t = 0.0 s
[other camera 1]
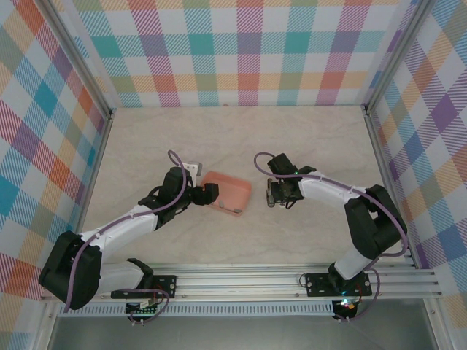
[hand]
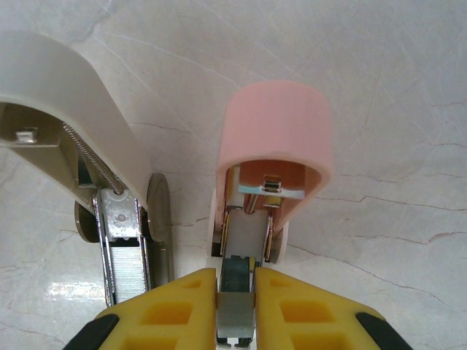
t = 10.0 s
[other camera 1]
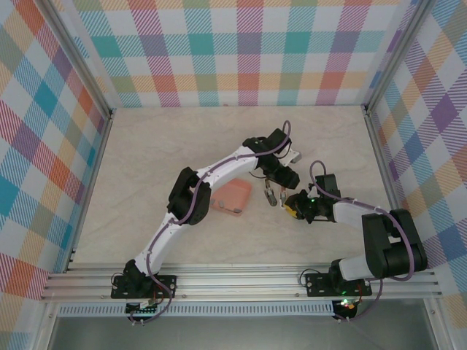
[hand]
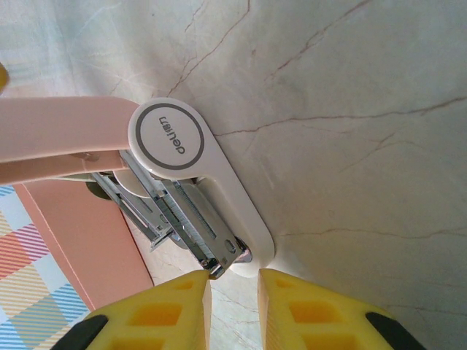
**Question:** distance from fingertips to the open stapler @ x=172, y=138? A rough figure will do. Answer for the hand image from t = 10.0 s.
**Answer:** 5 cm.

